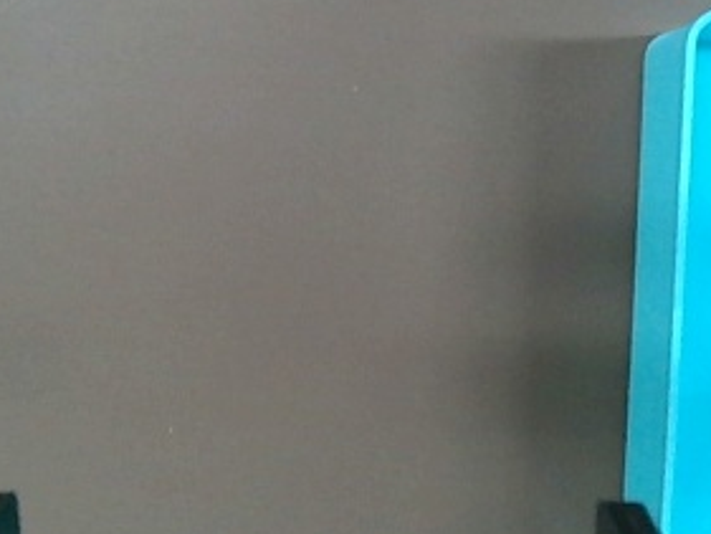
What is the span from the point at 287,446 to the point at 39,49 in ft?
0.81

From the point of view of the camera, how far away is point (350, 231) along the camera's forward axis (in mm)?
511

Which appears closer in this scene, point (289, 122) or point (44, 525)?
point (289, 122)

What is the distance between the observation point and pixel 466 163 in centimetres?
50.2

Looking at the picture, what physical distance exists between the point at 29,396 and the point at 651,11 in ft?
1.26

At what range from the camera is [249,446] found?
539mm

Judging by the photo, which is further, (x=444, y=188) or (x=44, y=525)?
(x=44, y=525)

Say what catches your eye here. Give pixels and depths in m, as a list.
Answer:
- bin (656, 289): 0.459 m

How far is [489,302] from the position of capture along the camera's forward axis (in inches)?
20.37

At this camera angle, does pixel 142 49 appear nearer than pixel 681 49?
No

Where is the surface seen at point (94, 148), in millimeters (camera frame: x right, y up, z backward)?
(-135, 62, -506)

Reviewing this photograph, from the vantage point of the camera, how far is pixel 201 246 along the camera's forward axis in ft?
1.69

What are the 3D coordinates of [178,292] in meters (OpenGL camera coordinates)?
(-0.093, -0.012, -0.521)

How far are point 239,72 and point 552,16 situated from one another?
16.2cm

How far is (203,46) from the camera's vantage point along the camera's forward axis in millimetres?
493

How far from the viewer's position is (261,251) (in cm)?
51.5

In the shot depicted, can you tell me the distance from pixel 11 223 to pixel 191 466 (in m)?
0.16

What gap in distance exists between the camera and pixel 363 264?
515mm
